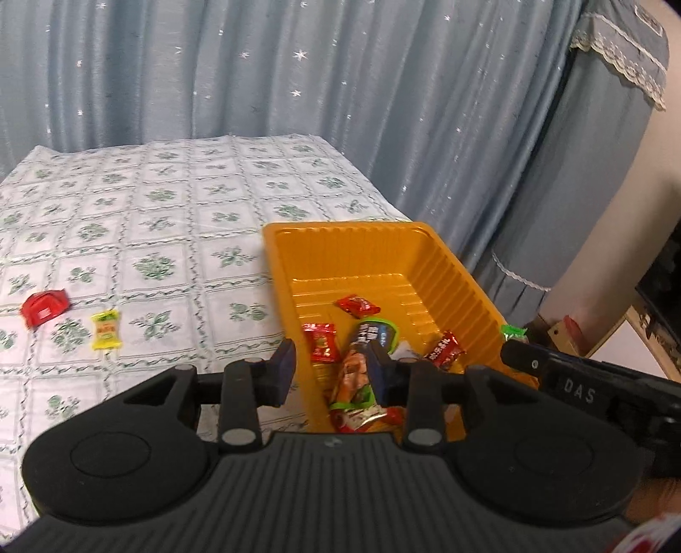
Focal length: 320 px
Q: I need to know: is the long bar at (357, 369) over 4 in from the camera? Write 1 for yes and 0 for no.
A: 1
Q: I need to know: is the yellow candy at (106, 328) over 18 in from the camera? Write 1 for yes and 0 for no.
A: 0
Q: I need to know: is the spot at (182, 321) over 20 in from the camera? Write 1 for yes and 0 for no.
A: 0
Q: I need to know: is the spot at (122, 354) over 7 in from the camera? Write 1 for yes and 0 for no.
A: 1
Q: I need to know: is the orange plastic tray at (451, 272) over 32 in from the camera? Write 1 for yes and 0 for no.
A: 0
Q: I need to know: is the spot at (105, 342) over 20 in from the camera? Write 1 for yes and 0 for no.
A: 0
